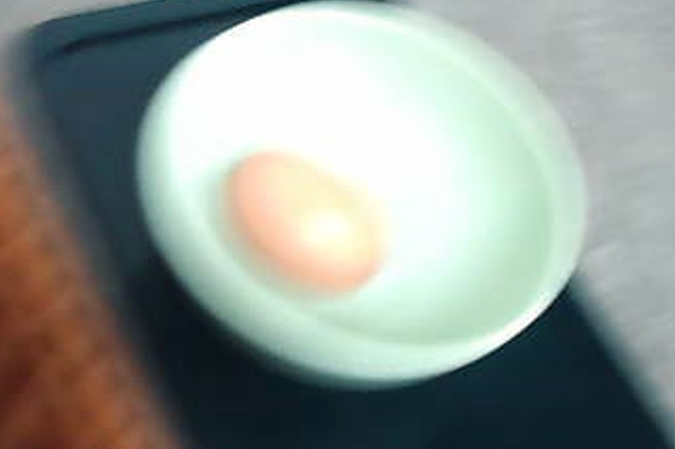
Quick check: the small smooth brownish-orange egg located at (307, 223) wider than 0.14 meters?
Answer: No.
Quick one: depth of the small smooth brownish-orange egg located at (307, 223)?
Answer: 34.1 centimeters.
